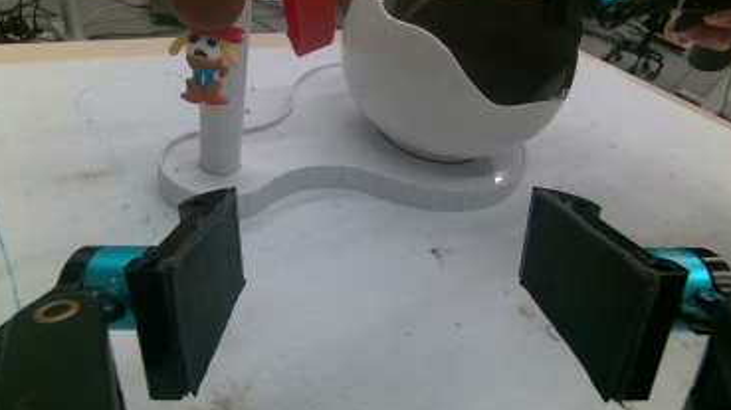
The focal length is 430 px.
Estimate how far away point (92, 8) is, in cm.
187.2
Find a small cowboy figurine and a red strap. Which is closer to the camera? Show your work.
Small cowboy figurine: pixel (208, 46), depth ~ 14.2 cm
Red strap: pixel (317, 2), depth ~ 17.2 cm
Depths: 14.2 < 17.2
Closer to the camera: small cowboy figurine
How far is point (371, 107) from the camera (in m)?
0.243
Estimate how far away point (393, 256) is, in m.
0.215
